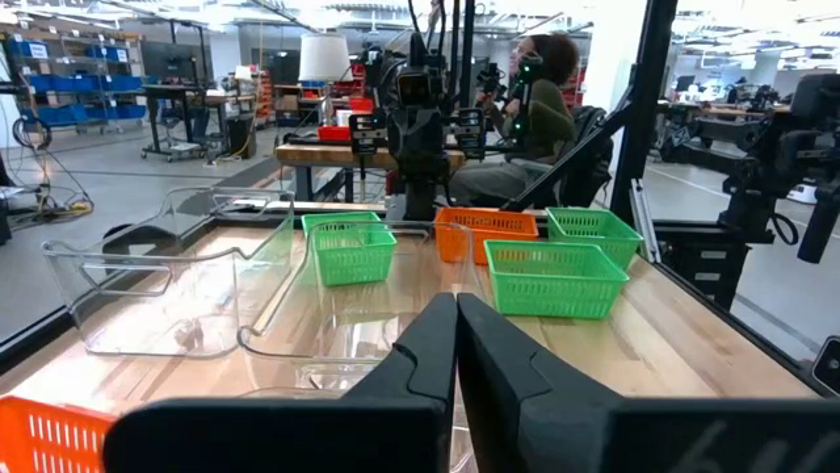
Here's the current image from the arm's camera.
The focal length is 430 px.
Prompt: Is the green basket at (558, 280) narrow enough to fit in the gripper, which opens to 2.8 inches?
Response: No

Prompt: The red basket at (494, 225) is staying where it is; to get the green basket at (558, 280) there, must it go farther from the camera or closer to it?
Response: farther

